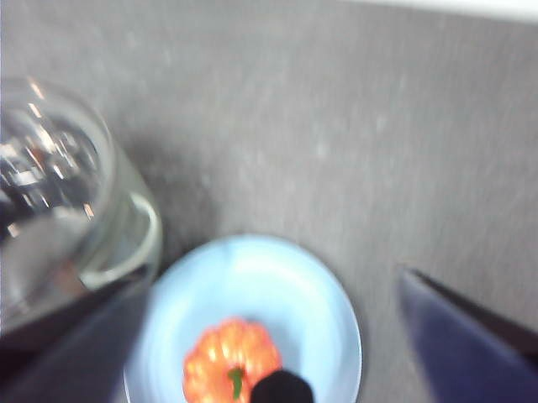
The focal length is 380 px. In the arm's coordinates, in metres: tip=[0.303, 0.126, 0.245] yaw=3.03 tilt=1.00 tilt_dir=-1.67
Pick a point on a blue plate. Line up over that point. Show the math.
Blue plate: pixel (264, 280)
Where the gripper would land: (277, 393)
Offset right in the image ≈ -0.013 m
Offset up in the image ≈ 0.098 m
Image right, in the arm's axes = (cos(yaw), sin(yaw)) = (cos(3.03), sin(3.03)) = (-0.994, 0.111)
Image up, in the arm's axes = (-sin(yaw), cos(yaw)) = (-0.111, -0.994)
Move = offset right × image right + offset up × image up = -0.013 × (-0.994, 0.111) + 0.098 × (-0.111, -0.994) = (0.002, -0.099) m
Goal = tip + move = (0.303, 0.126) + (0.002, -0.099) = (0.305, 0.027) m
Length of the move = √(0.002² + (-0.099)²) = 0.099 m
Already lined up (within 0.02 m)? 0.099 ≥ 0.02, so no
